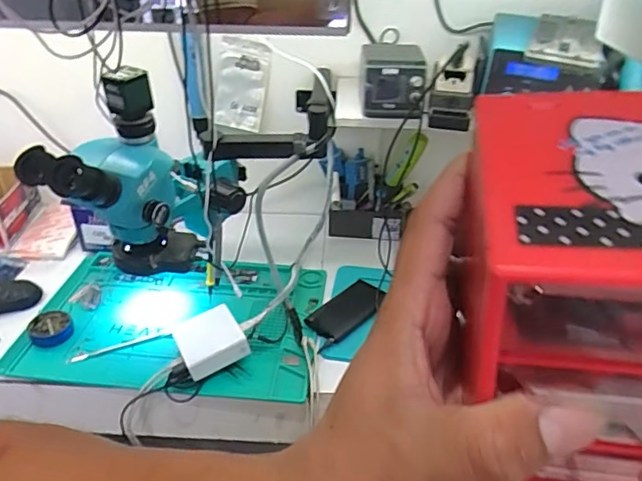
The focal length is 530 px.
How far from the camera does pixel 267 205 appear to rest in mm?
1079

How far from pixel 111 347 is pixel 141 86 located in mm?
383

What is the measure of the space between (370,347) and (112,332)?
2.249ft

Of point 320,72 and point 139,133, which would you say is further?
point 320,72

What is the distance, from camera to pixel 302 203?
1071mm

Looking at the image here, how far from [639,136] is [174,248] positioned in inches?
27.48

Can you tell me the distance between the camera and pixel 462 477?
0.486ft

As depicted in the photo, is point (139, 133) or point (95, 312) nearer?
point (139, 133)

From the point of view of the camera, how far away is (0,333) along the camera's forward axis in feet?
2.589

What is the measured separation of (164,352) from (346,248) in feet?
1.326

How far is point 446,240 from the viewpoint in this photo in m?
0.208

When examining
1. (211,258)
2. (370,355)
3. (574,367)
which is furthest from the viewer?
(211,258)

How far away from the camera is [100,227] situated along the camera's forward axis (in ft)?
2.995

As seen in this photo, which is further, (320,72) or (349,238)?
(349,238)

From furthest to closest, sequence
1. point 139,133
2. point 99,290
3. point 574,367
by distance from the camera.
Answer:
point 99,290
point 139,133
point 574,367

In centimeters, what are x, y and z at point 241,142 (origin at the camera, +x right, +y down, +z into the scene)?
(-11.8, -14.5, 78.0)

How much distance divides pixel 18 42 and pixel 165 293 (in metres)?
0.474

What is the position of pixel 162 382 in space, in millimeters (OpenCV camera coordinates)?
(-212, 191, 701)

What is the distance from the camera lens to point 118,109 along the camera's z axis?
63.2 cm

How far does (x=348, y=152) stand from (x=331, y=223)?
5.34 inches

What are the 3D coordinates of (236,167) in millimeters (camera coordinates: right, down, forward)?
(-135, -116, 840)

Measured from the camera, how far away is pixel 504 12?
81.4cm

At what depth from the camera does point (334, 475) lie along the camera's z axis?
0.190 meters
